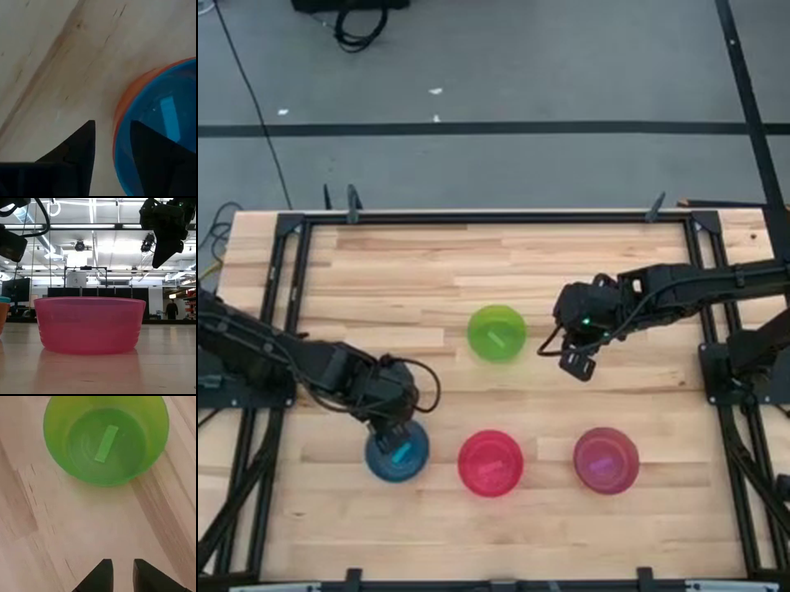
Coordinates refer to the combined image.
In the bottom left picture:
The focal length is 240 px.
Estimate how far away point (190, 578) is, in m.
0.25
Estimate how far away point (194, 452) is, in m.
0.27
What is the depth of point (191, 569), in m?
0.25
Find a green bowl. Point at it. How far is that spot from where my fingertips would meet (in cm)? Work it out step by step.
Where the fingertips would meet: at (126, 567), depth: about 10.9 cm
Green bowl: at (106, 437), depth: about 27.4 cm
Ahead = object depth - fingertip depth = 27.4 - 10.9 = 16.5 cm
Right of the fingertips: about -0.6 cm
Down from the fingertips: about -12.2 cm
Total distance = sqrt(ahead^2 + right^2 + down^2) = sqrt(16.5^2 + (-0.6)^2 + (-12.2)^2) = 20.5 cm
